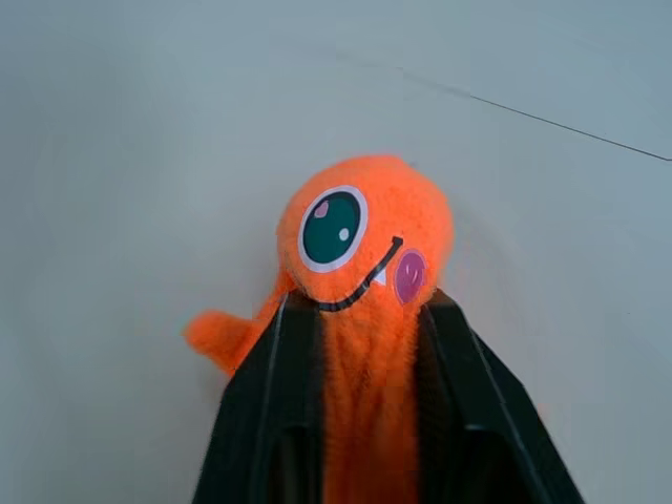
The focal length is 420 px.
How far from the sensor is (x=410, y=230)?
0.083 meters

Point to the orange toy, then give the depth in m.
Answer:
(361, 263), 0.078 m

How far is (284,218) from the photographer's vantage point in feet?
0.320

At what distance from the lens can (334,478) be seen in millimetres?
75

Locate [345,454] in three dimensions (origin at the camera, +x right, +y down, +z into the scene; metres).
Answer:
(0.003, 0.037, 0.075)

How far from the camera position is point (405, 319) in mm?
77

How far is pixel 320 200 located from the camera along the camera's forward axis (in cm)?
9.0

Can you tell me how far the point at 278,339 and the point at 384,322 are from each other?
0.020 meters

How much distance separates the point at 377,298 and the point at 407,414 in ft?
0.070

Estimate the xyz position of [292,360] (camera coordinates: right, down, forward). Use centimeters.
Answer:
(-0.6, 1.7, 6.6)

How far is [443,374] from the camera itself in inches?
2.53

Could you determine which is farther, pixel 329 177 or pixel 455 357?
pixel 329 177

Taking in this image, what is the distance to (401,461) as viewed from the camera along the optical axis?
0.074 m

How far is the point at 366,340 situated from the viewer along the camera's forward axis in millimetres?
76

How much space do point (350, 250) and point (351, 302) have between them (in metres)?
0.010

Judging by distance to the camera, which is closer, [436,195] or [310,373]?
[310,373]

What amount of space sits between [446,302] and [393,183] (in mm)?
27
